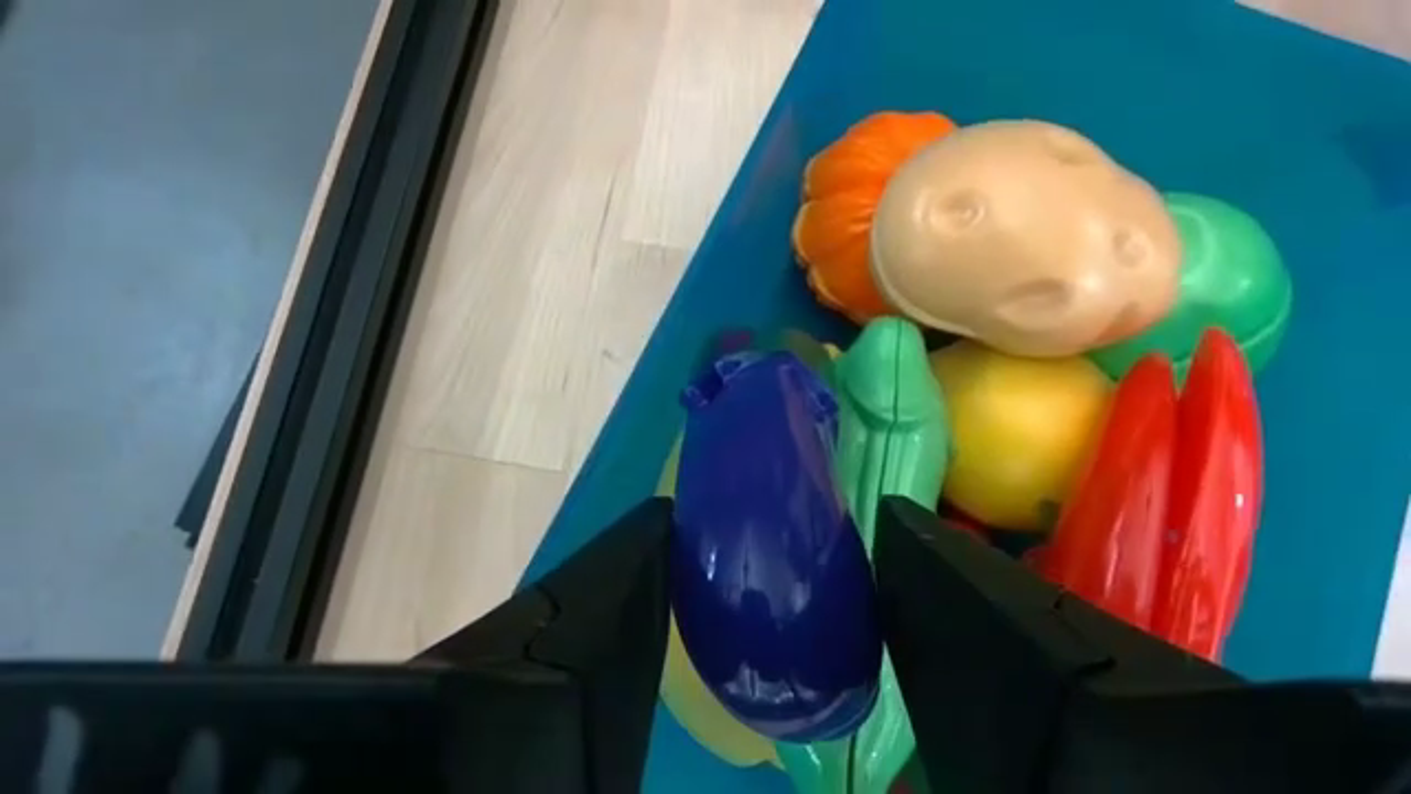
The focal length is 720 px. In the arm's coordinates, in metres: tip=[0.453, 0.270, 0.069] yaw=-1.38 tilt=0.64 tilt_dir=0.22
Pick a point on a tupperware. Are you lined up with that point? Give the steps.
Tupperware: pixel (660, 420)
Going straight down, the gripper lands at: (778, 529)
Offset right in the picture: about -0.019 m
Offset up in the picture: about 0.020 m
Picture right, in the arm's axes = (cos(yaw), sin(yaw)) = (cos(-1.38), sin(-1.38)) = (0.190, -0.982)
Picture up, in the arm's axes = (-sin(yaw), cos(yaw)) = (0.982, 0.190)
Move = offset right * picture right + offset up * picture up = -0.019 * (0.190, -0.982) + 0.020 * (0.982, 0.190) = (0.016, 0.022) m
Goal = tip + move = (0.453, 0.270) + (0.016, 0.022) = (0.469, 0.292) m
Length of the move = sqrt(0.016^2 + 0.022^2) = 0.027 m
Lined up (within 0.02 m)? 0.027 >= 0.02, so no
